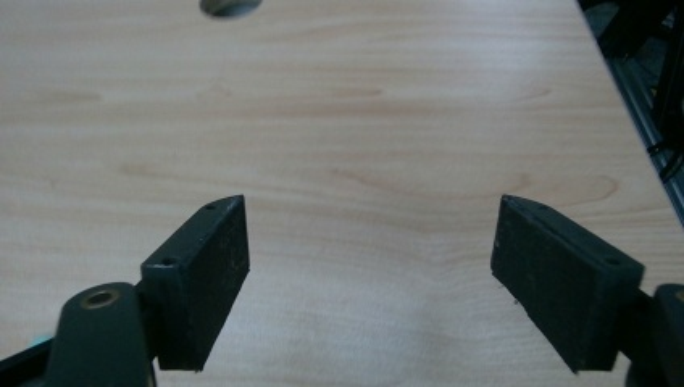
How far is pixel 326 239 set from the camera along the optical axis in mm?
164

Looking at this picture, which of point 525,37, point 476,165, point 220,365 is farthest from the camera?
point 525,37

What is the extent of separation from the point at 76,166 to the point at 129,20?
5.20 inches

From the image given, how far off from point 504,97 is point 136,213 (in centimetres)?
21.0

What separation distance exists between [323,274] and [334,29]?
0.171 meters

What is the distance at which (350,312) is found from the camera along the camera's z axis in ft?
0.483

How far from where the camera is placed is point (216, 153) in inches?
7.59

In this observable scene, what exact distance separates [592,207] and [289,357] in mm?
154

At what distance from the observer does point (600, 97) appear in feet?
0.648

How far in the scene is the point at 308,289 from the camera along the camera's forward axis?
0.502 feet

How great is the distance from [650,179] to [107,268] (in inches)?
10.43

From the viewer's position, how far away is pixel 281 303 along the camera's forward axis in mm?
151

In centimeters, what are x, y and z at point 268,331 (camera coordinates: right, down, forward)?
(-3.0, 5.8, 14.5)

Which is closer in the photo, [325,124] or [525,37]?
[325,124]

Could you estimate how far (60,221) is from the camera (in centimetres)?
17.7

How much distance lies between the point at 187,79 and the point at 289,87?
2.66 inches

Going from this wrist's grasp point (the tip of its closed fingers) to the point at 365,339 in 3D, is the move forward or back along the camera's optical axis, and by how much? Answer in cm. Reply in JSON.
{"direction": "forward", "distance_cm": 2.9}

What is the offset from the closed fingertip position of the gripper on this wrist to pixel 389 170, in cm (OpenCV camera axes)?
(1.6, -1.8, 6.9)

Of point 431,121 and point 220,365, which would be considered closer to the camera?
point 220,365

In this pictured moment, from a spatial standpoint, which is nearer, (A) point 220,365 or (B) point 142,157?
(A) point 220,365

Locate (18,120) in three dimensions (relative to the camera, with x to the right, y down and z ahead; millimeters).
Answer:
(-199, -45, 215)

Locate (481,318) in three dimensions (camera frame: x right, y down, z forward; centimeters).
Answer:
(5.7, 5.1, 14.3)

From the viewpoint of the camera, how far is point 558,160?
0.178m

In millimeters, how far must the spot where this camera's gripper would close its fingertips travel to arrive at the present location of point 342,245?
54

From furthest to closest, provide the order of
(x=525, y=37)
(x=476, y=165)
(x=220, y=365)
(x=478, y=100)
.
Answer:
1. (x=525, y=37)
2. (x=478, y=100)
3. (x=476, y=165)
4. (x=220, y=365)

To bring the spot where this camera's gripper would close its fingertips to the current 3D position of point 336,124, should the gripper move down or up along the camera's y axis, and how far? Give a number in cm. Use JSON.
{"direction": "up", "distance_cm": 4.5}

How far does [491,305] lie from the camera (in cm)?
14.5
